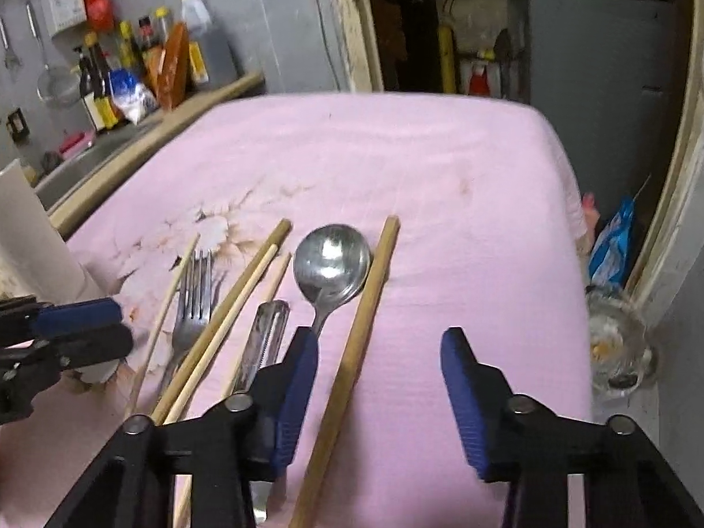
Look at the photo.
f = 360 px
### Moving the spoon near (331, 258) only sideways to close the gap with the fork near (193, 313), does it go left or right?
left

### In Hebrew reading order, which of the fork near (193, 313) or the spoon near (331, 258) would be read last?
the fork

